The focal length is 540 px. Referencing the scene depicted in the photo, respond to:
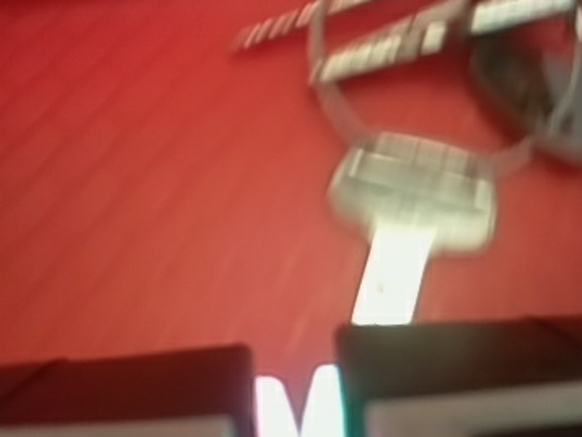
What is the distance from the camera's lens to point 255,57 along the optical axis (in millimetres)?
117

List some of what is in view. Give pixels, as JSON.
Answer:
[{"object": "silver keys", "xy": [458, 33]}]

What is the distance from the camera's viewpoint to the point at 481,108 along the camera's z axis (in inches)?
4.38

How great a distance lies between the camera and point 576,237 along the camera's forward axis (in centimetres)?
10.3

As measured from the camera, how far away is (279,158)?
112 mm

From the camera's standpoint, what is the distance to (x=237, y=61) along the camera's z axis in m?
0.117

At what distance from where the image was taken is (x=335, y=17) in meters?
0.116

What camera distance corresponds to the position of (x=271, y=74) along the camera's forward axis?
116 mm
